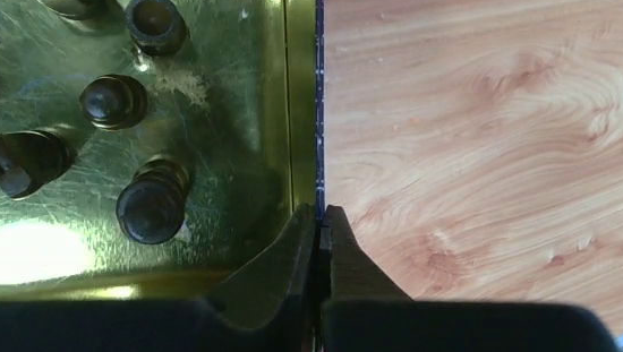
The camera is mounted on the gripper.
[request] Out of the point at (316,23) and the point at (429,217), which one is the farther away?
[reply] point at (429,217)
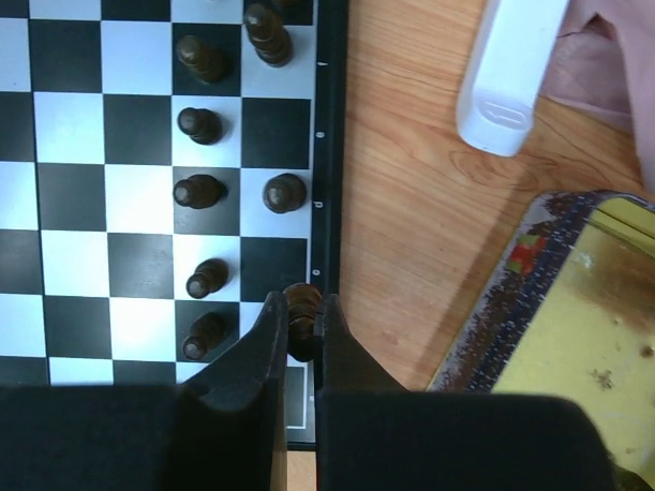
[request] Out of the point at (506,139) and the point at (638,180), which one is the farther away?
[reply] point at (638,180)
